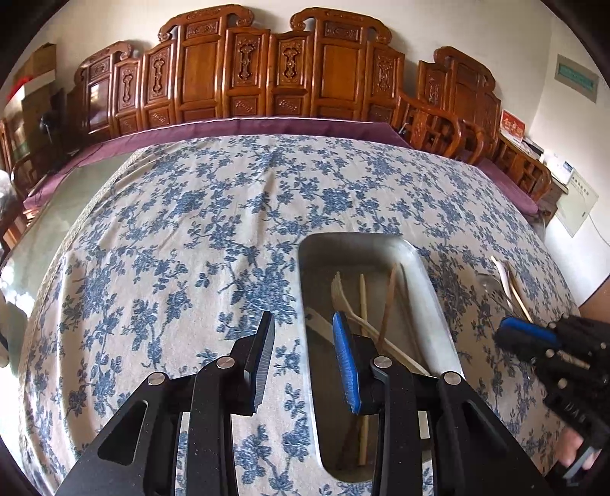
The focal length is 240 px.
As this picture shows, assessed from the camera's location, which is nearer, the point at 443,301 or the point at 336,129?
the point at 443,301

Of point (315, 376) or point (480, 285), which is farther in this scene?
point (480, 285)

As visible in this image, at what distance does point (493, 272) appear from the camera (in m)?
0.29

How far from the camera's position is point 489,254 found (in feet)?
1.03

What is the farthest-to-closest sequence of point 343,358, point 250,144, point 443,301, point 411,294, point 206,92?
point 206,92 → point 250,144 → point 443,301 → point 411,294 → point 343,358

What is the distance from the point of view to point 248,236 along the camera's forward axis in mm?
285

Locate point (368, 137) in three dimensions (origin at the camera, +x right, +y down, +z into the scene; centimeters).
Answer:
(26.5, -50.8, 86.1)

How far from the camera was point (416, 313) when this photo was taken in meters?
0.21

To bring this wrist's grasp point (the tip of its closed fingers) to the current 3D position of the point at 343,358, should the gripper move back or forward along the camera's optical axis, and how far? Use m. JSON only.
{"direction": "back", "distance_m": 0.042}

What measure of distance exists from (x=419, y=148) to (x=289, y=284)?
0.95 meters

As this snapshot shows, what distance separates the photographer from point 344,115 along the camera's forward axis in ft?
3.36

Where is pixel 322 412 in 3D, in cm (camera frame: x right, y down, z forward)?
(1.5, 12.6, 16.4)

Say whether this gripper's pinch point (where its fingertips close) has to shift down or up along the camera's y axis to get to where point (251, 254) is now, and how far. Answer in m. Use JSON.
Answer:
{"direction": "up", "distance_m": 0.041}

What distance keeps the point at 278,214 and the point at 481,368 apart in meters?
0.33

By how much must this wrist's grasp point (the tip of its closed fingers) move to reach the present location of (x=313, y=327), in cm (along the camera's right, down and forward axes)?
(0.8, 2.9, 8.5)

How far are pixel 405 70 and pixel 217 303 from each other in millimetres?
1427

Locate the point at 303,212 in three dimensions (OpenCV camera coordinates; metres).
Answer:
(-0.002, -0.067, 0.326)

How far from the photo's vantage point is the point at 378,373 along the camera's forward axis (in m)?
0.07

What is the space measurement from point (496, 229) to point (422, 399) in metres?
0.48

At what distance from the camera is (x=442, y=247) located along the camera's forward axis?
309 millimetres

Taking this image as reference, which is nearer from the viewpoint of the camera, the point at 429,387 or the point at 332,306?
the point at 429,387

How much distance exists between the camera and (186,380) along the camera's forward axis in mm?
70

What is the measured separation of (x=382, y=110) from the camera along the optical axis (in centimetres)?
100.5

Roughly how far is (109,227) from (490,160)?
6.161 feet

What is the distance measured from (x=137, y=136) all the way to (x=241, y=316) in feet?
4.00

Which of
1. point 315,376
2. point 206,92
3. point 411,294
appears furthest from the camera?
point 206,92

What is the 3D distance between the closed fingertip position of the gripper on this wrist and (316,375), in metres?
0.09
